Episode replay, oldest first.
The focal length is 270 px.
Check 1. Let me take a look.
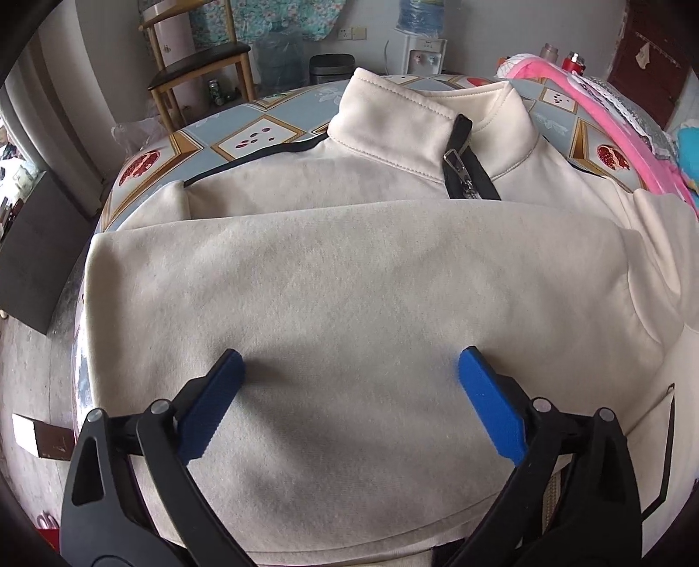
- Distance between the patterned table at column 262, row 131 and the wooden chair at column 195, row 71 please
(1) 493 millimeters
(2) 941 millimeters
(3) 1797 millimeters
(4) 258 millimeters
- 2
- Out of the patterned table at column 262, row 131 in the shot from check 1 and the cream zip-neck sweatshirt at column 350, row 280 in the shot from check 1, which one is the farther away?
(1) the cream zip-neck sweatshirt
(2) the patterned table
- 2
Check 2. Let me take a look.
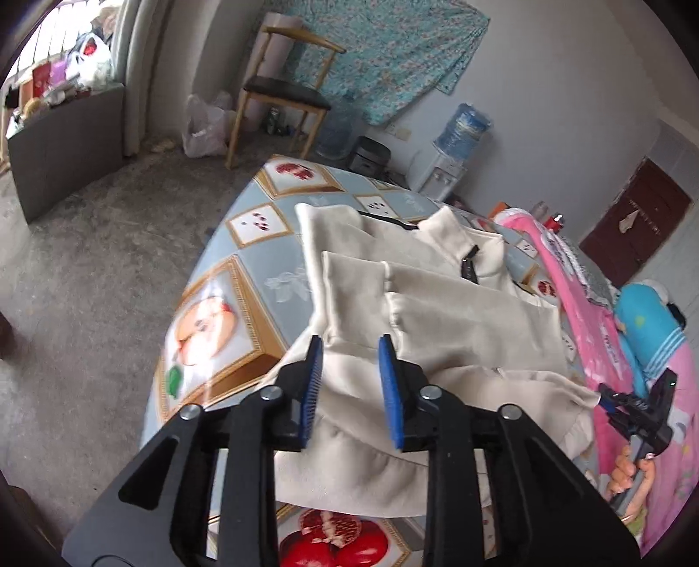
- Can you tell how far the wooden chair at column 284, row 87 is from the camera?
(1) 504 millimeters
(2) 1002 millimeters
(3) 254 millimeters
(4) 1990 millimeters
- 2
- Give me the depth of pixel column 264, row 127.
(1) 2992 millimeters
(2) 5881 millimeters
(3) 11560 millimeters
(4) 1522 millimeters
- 4
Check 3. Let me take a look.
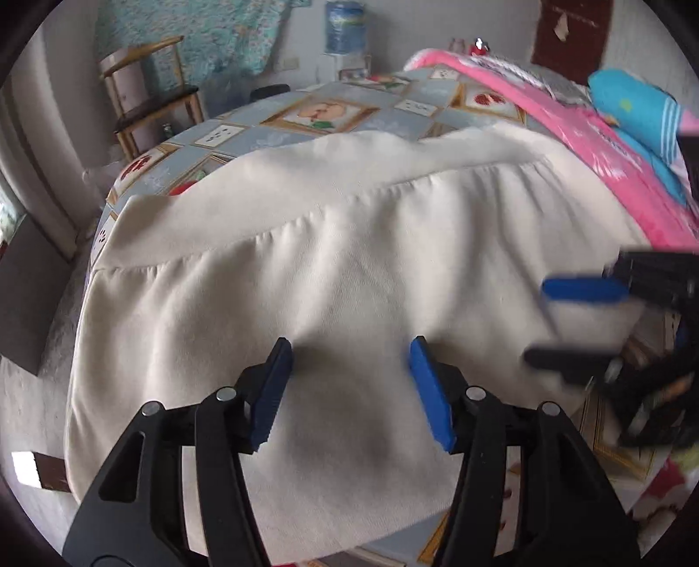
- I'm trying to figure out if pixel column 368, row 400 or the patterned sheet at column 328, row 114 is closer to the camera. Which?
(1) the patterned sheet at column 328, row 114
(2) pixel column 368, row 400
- 2
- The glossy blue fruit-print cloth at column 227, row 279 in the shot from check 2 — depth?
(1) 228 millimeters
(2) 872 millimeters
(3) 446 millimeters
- 1
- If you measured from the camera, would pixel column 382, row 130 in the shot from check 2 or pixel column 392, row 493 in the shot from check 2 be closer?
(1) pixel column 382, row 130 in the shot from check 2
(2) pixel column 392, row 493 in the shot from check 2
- 2
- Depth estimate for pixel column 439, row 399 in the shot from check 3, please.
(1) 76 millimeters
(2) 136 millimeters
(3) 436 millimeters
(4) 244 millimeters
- 1
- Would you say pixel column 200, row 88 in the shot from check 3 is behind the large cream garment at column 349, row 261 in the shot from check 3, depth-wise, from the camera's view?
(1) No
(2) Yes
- 2
